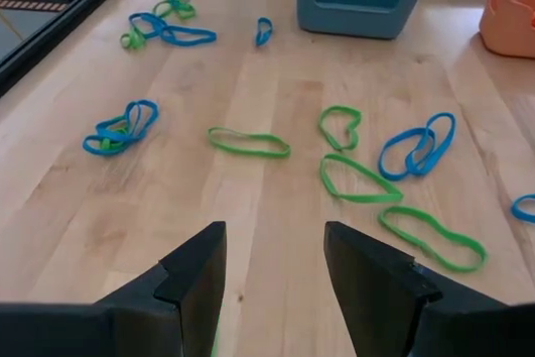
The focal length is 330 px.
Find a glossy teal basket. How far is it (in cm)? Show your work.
Position in the image: (357, 18)
Opposite edges: (298, 19), (406, 19)
Size in pixels = 406 - 298 = 108 px
True size: about 13.3 cm
Depth = focal length * true size / size in pixels = 330 * 13.3 / 108 = 40.6 cm
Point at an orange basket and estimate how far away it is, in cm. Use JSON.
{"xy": [522, 25], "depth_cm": 36.0}
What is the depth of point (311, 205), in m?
0.26
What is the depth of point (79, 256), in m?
0.23
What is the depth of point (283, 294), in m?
0.21
